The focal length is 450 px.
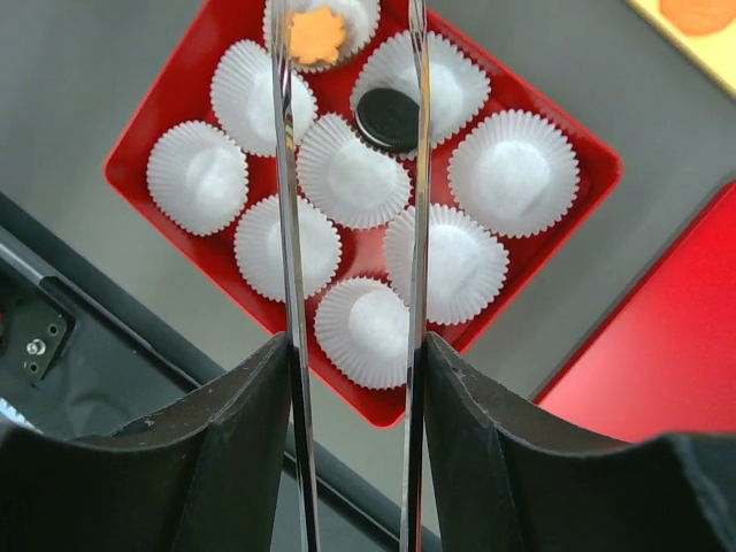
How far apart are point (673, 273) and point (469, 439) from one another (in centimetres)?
25.9

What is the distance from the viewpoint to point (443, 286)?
0.966ft

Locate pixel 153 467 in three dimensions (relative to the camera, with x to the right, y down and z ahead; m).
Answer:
(-0.023, 0.020, 0.048)

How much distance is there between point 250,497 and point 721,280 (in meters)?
0.302

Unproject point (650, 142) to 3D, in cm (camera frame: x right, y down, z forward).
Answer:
(17.3, -8.5, 27.3)

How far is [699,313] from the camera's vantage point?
0.275m

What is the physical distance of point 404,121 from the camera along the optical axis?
0.917ft

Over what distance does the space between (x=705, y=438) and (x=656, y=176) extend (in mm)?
294

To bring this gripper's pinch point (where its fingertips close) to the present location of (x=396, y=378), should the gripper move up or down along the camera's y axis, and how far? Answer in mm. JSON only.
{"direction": "down", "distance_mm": 44}

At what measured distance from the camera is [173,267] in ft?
1.158

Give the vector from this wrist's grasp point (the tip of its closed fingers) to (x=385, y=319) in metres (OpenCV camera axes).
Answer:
(0.016, 0.006, 0.155)

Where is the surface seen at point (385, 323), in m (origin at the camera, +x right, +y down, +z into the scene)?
(0.012, 0.029, 0.304)

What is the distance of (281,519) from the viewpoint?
351mm

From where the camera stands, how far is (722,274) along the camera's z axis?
0.270m

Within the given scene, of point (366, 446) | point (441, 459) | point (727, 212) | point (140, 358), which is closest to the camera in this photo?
point (441, 459)

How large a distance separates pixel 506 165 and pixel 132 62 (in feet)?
0.954

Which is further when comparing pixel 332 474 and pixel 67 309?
pixel 67 309

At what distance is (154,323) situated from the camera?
365mm

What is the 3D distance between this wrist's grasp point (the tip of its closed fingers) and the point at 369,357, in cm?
15.8

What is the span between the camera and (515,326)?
301mm

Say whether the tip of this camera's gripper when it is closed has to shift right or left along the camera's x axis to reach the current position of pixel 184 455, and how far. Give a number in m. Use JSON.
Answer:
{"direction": "left", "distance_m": 0.019}

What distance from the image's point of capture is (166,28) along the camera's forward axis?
33.4 cm

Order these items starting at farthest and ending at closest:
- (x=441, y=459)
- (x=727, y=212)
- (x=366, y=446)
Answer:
(x=366, y=446)
(x=727, y=212)
(x=441, y=459)

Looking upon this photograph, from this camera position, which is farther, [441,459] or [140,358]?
[140,358]

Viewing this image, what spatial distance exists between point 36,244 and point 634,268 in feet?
1.523

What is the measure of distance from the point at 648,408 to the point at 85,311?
428mm

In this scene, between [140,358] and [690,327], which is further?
[140,358]
